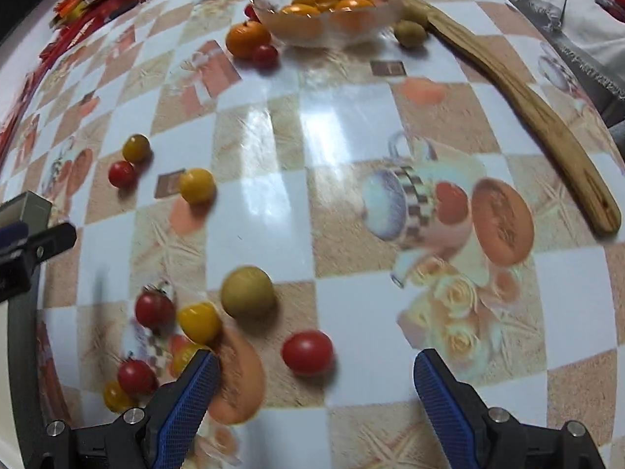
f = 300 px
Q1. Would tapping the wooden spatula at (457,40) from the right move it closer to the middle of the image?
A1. yes

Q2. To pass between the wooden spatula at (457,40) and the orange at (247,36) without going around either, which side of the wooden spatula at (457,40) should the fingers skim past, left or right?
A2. left

